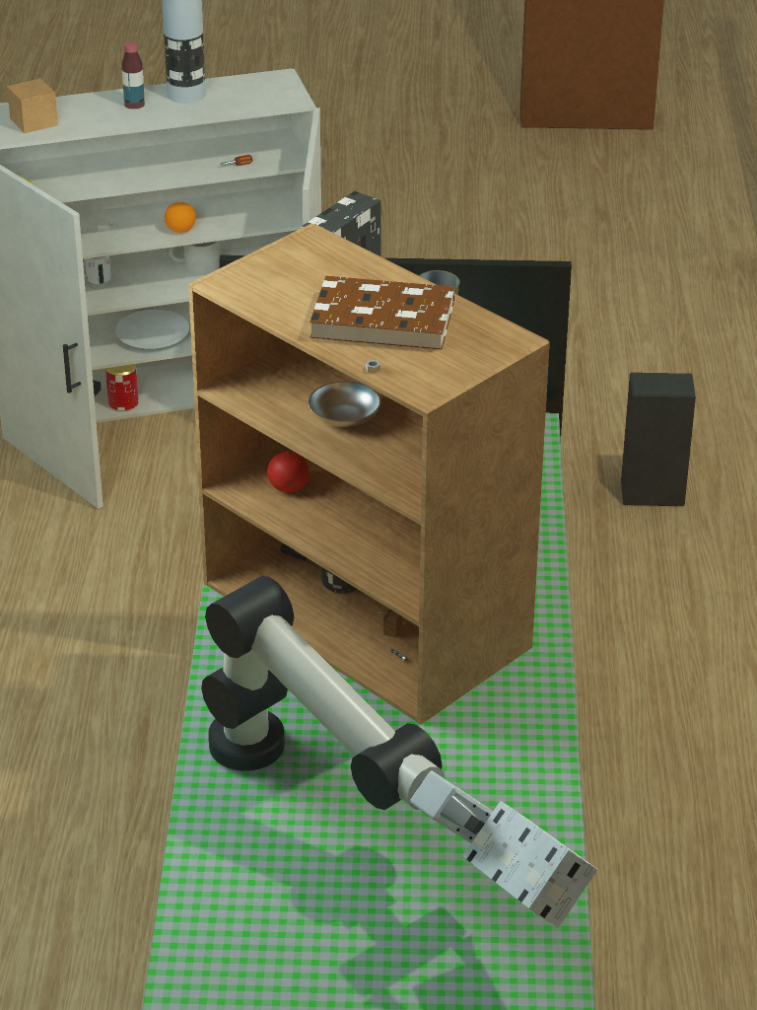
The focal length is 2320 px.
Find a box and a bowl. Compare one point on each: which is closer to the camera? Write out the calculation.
Box: at (529, 864), depth ≈ 311.1 cm
Bowl: at (344, 403), depth ≈ 369.2 cm
Depths: 311.1 < 369.2
Answer: box
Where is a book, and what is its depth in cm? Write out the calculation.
Location: (382, 312)
Edges: (316, 306), (449, 318)
Size in the image = √((449 - 316)² + (318 - 306)²) = 134 px
True size ≈ 20.4 cm
Distance = focal length × true size / size in the image = 2320 × 20.4 / 134 = 353.2 cm
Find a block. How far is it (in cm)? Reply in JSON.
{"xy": [392, 623], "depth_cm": 382.7}
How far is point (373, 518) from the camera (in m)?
3.781
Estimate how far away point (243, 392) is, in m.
3.725
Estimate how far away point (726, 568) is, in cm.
510.8
